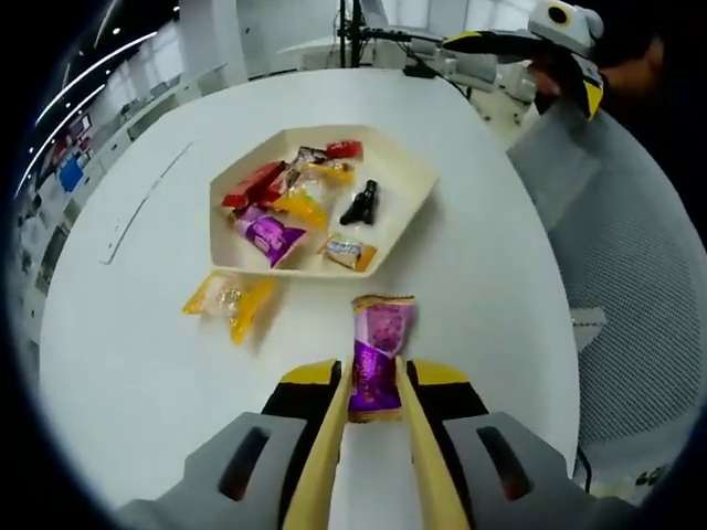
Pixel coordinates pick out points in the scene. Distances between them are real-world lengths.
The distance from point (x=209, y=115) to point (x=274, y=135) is 42.2 cm.
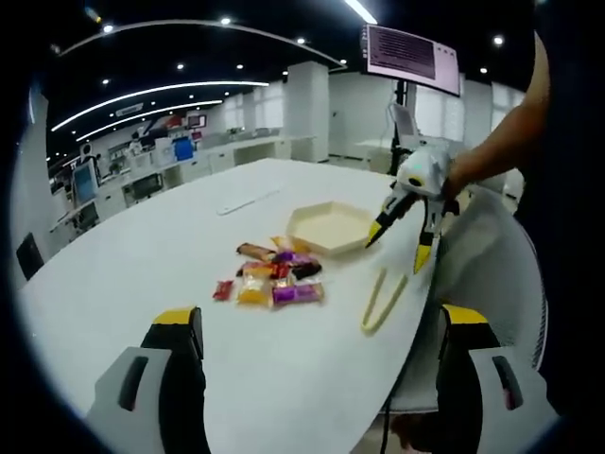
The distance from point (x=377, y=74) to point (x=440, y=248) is 88.0 cm.
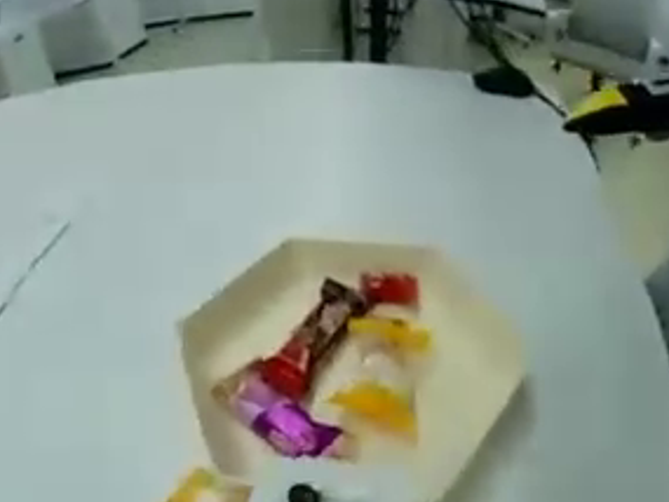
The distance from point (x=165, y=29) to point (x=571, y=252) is 511.9 cm.
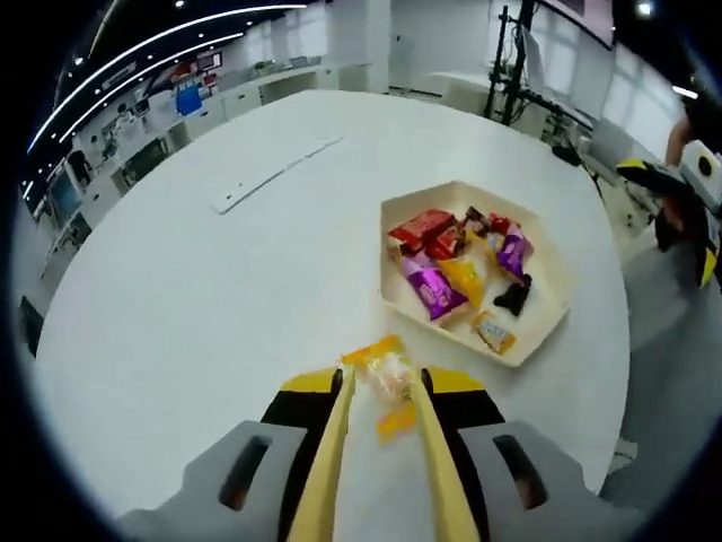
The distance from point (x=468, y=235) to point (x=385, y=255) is 9.0 cm.
